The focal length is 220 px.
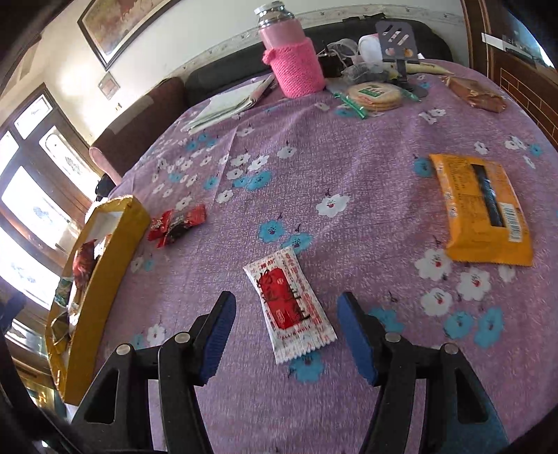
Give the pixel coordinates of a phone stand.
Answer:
(398, 42)

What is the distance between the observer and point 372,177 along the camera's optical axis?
0.540 ft

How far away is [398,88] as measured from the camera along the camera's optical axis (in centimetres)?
21.5

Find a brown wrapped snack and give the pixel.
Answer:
(474, 94)

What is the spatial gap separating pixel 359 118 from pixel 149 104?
161.7 centimetres

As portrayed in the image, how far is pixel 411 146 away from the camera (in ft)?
0.534

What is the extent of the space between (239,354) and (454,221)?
0.167m

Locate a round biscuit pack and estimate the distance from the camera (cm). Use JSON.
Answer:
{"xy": [377, 96], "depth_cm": 21.4}

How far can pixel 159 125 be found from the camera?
122.3 centimetres

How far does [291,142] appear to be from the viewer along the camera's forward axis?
221mm

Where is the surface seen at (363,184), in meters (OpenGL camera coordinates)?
(0.065, 0.045, -0.163)

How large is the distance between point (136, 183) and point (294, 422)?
0.456 metres

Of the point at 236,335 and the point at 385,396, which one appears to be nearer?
the point at 385,396

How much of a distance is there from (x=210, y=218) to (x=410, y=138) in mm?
217

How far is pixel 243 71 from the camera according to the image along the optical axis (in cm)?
106.8

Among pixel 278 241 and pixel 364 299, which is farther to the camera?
pixel 278 241

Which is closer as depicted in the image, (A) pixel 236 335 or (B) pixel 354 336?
(B) pixel 354 336

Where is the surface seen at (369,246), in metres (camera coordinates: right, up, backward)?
(0.057, -0.004, -0.136)

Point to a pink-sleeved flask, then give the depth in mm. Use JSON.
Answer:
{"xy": [293, 63], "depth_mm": 247}

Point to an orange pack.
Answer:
[481,210]

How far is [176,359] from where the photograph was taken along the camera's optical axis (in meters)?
0.060

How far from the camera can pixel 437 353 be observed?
0.059 meters
